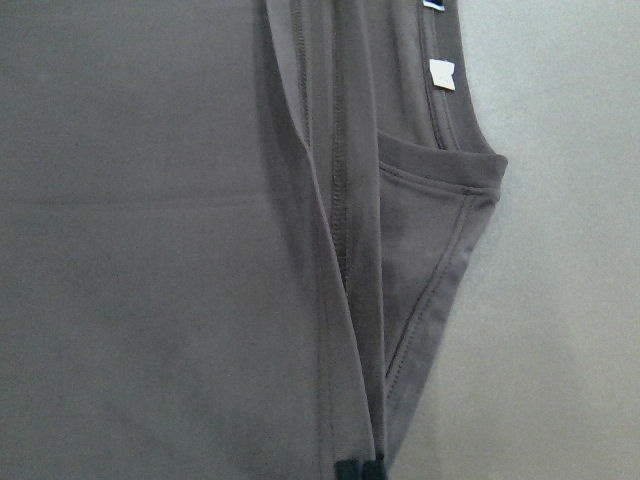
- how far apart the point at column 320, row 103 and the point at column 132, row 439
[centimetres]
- 17.4 cm
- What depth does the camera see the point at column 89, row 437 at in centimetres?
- 17.3 cm
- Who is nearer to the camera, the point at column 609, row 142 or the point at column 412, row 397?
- the point at column 412, row 397
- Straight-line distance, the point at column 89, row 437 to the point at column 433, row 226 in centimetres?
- 16.5 cm
